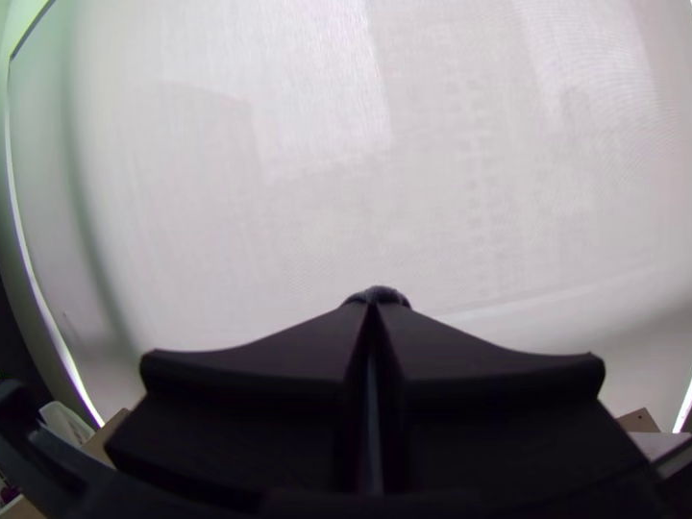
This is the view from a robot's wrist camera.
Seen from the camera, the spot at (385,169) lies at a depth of 41.6 cm.
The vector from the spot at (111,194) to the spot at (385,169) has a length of 55.5 cm.
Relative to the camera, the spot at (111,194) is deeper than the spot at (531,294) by 12.1 cm.
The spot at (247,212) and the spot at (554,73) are 48.6 cm apart.
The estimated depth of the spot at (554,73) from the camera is 32.4 cm.
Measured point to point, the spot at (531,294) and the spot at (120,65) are 84.2 cm apart.
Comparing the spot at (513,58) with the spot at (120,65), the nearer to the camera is the spot at (513,58).
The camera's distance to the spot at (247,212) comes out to 47.9 cm.
